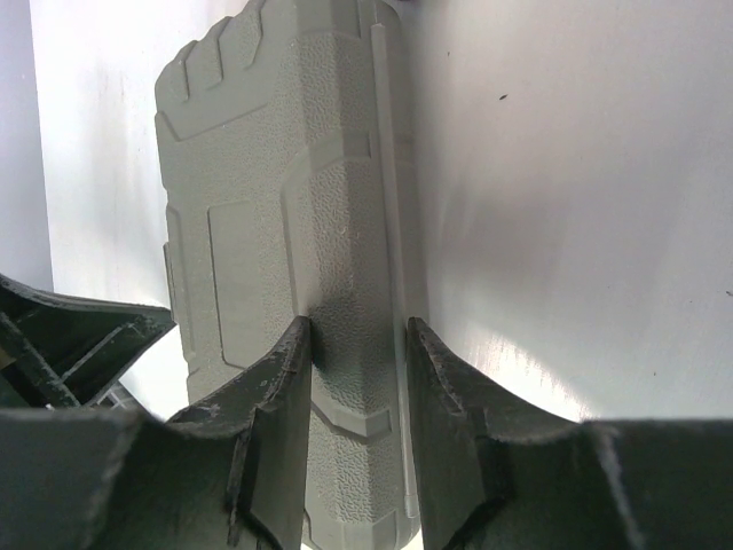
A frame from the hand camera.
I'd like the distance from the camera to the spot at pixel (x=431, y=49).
Approx. 0.140 m
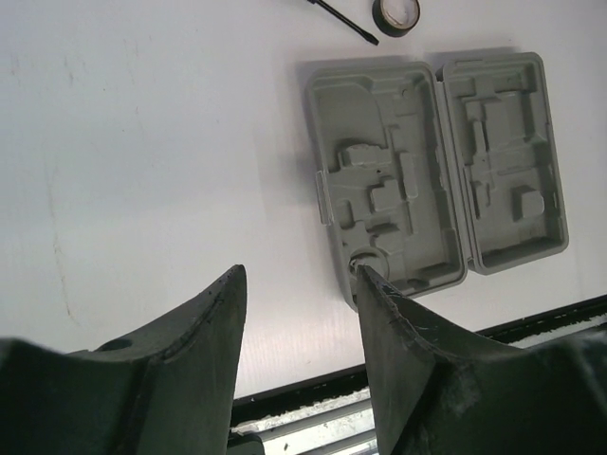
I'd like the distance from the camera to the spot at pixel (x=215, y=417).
Approx. 0.098 m
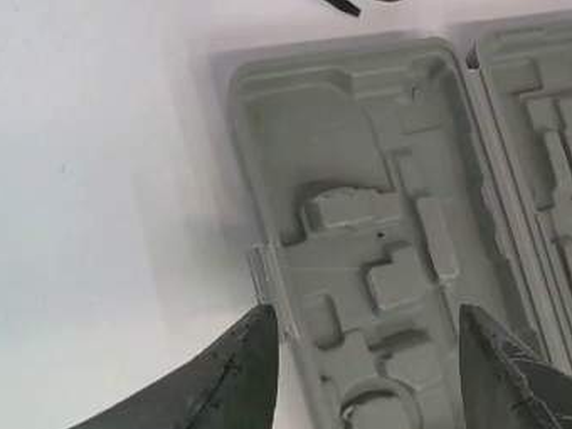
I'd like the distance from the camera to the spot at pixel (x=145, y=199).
Approx. 0.295 m
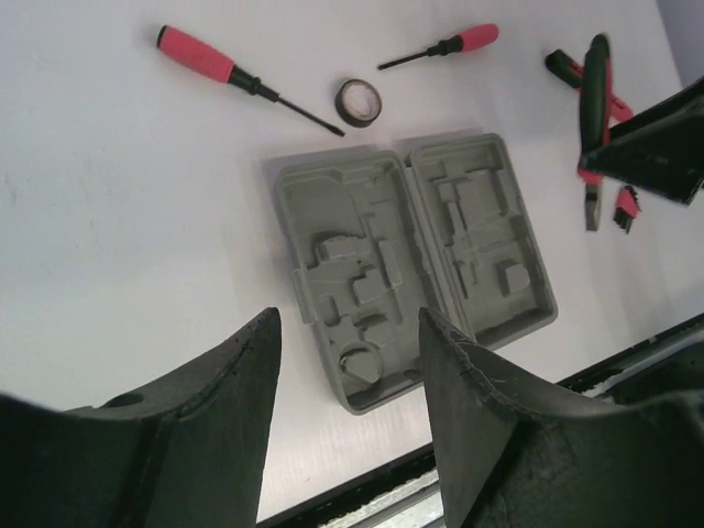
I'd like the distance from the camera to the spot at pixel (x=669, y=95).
Approx. 0.636 m
